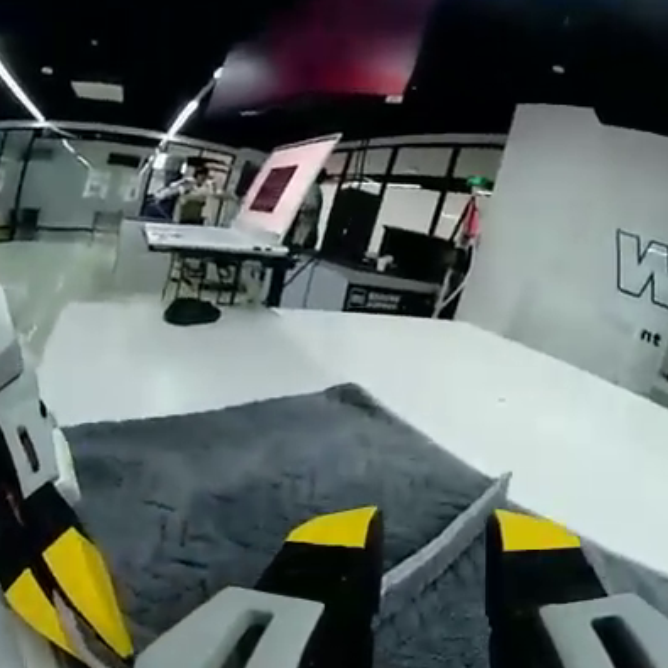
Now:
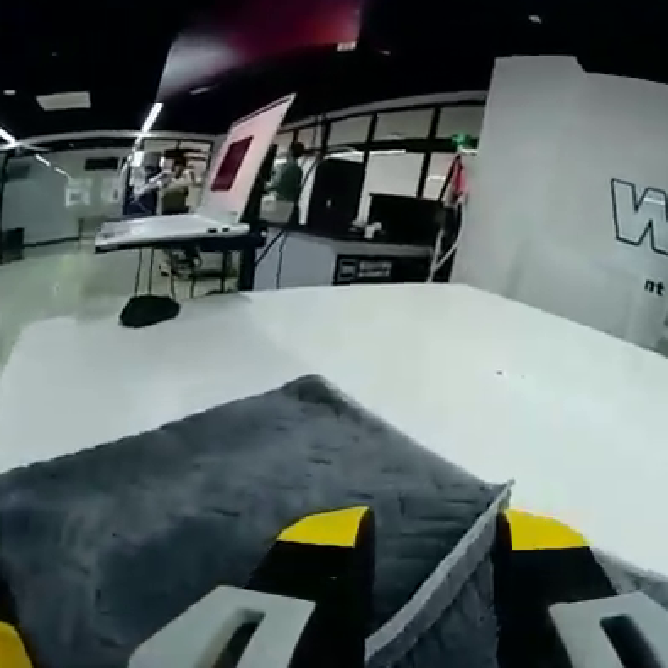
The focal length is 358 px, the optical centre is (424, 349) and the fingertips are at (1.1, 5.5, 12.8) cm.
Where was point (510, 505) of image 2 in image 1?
[506, 499]
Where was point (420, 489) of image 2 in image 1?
[439, 474]
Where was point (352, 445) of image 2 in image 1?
[386, 438]
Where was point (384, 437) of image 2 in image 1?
[411, 435]
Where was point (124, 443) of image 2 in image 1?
[190, 417]
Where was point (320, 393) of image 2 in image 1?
[357, 398]
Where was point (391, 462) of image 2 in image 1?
[416, 453]
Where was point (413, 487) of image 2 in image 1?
[434, 472]
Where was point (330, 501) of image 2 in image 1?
[361, 484]
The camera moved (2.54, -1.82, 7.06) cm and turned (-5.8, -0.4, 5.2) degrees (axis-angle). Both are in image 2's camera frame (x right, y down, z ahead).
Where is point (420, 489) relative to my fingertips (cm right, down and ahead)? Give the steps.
Same point in image 1: (439, 474)
Lens distortion: small
Without the rotation = (439, 474) rotated by (5.8, 0.4, -5.2) degrees = (450, 433)
Shift in y = 433 - 489 = -56 px
Pixels from centre = 433 - 349 = 84 px
Depth = (focal length * move down - pixels from centre * move ahead) / shift = (358 * (-1.82) - 84 * 7.06) / (-56) = (-651.56 - 593.04) / (-56) = -1244.6 / (-56) = 22.2 cm
Right of the camera: about -0.3 cm
Down from the camera: about 9.2 cm
Offset = (right, down, depth) - fingertips = (-0.3, 9.2, 22.2) - (1.1, 5.5, 12.8) = (-1.4, 3.7, 9.4) cm
Between the fingers? no
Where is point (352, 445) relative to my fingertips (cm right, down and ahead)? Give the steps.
Same point in image 1: (386, 438)
Lens distortion: small
Without the rotation = (386, 438) rotated by (5.8, 0.4, -5.2) degrees = (396, 403)
Shift in x = 396 - 352 = 44 px
Pixels from centre = 396 - 424 = -28 px
Depth = (focal length * move right - pixels from centre * move ahead) / shift = (358 * 2.54 - (-28) * 7.06) / 44 = (909.32 - (-197.68)) / 44 = 1107 / 44 = 25.2 cm
Right of the camera: about -5.3 cm
Down from the camera: about 7.1 cm
Offset = (right, down, depth) - fingertips = (-5.3, 7.1, 25.2) - (1.1, 5.5, 12.8) = (-6.4, 1.6, 12.4) cm
Between the fingers? no
